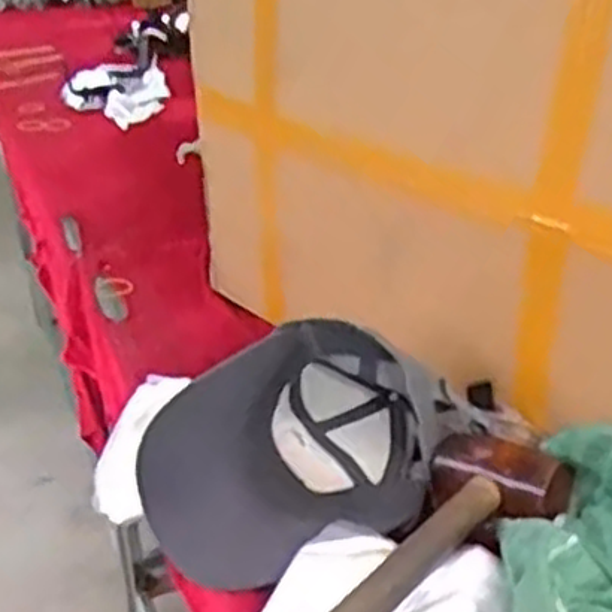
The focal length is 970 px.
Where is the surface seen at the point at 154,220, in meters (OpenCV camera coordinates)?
(-0.211, -0.119, 1.366)

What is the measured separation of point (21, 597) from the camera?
1.640 meters

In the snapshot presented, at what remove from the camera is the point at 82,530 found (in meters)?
1.771

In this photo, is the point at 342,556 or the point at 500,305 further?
the point at 500,305

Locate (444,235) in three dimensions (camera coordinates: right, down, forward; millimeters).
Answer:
(115, -59, 809)

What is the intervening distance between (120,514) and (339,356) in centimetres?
22.7

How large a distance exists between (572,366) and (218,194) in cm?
49.6

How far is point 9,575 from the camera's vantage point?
1.723 m

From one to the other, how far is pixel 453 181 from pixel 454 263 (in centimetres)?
7.8

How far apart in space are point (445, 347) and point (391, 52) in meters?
0.258

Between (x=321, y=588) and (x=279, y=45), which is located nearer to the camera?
(x=321, y=588)

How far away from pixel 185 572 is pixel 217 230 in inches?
17.59

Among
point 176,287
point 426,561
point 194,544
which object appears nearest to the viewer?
point 426,561

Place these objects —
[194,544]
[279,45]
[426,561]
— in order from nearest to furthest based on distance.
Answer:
[426,561]
[194,544]
[279,45]

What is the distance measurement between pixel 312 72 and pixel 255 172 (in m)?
0.191

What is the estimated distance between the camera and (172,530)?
0.747m

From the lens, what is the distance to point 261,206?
102.6cm

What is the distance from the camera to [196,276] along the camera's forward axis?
120.3 centimetres

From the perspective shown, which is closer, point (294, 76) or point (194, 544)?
point (194, 544)

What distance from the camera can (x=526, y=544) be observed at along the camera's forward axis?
1.991ft

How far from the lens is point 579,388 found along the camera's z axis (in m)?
0.720

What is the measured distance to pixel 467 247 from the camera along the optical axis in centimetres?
78.8

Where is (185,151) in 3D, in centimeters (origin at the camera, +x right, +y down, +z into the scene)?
(-16.6, -21.3, 136.1)
